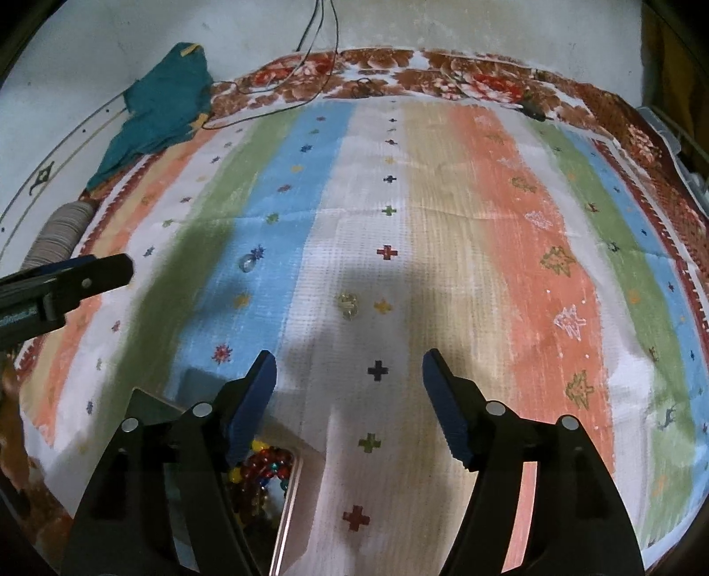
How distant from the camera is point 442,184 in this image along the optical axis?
1.039 ft

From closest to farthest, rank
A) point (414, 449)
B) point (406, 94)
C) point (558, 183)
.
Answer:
1. point (414, 449)
2. point (558, 183)
3. point (406, 94)

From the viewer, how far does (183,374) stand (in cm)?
21.8

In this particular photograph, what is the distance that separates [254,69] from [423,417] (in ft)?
3.58

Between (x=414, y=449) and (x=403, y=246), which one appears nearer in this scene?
(x=414, y=449)

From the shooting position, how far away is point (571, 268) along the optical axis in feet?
0.76

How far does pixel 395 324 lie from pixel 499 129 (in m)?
0.46

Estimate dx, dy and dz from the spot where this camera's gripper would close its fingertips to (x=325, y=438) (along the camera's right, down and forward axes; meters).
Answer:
(-0.022, 0.075, 0.052)

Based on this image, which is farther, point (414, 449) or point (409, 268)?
point (409, 268)

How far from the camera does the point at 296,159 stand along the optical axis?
39.4 cm

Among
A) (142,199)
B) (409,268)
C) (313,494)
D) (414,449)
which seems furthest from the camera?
(142,199)

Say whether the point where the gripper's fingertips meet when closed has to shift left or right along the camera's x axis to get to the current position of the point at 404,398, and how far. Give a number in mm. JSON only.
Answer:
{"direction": "right", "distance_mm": 37}

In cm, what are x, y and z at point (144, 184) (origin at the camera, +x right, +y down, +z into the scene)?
(-48.5, -24.3, 45.9)

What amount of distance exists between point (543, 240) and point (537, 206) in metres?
0.06

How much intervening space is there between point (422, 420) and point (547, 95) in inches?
34.07

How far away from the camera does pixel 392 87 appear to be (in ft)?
1.79

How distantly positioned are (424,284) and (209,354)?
0.21 meters

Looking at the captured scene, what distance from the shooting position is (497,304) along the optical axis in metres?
0.22

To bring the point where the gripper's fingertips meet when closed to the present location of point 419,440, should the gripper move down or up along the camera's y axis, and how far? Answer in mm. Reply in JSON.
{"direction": "down", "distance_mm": 72}

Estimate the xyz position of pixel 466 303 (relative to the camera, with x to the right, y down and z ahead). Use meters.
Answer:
(0.101, 0.012, 0.228)

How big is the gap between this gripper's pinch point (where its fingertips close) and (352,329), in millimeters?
99

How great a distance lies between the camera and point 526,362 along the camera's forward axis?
193 mm

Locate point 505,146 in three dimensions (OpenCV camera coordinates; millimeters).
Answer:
(261, -246, 370)

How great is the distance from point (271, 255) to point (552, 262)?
31.0cm

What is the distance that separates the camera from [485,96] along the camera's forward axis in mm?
501

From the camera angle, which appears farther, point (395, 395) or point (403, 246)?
point (403, 246)

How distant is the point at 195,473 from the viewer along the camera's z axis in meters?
0.05
